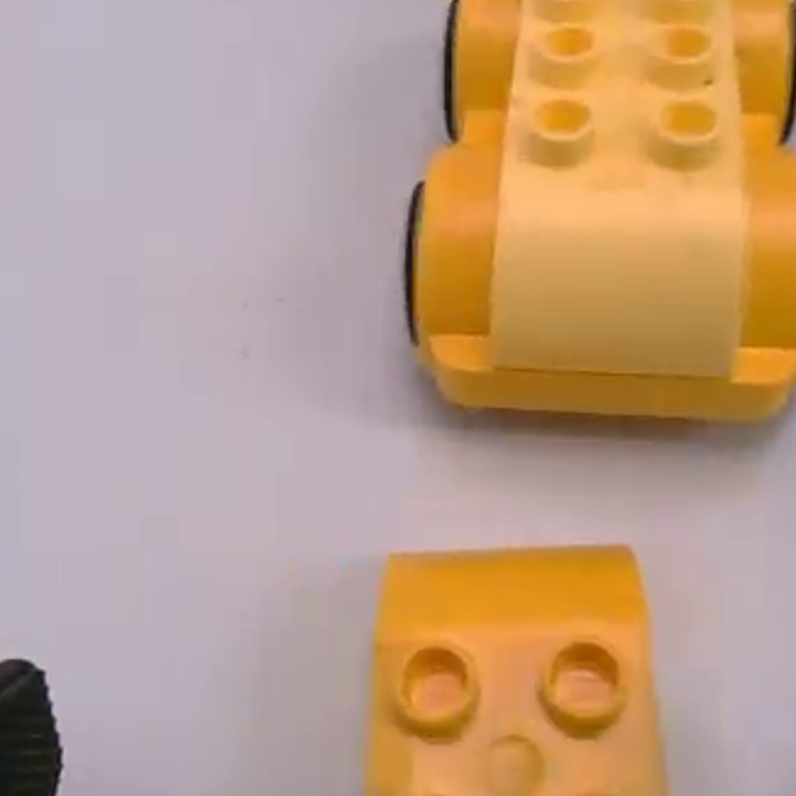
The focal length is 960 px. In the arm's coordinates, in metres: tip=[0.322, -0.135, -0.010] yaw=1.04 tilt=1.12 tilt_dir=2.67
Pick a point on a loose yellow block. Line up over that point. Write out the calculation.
Loose yellow block: pixel (513, 748)
Spot straight below the gripper: (487, 734)
Gap right in the image ≈ 0.003 m
Gap up in the image ≈ -0.002 m
Image right, in the arm's axes = (cos(yaw), sin(yaw)) = (cos(1.04), sin(1.04)) = (0.506, 0.862)
Image up, in the arm's axes = (-sin(yaw), cos(yaw)) = (-0.862, 0.506)
Move = gap right · image right + gap up · image up = 0.003 · (0.506, 0.862) + (-0.002) · (-0.862, 0.506) = (0.003, 0.002) m
Goal = tip + move = (0.322, -0.135) + (0.003, 0.002) = (0.325, -0.133) m
Distance to move = √(0.003² + 0.002²) = 0.004 m
Lined up before the move (within 0.02 m)? 0.004 < 0.02, so yes
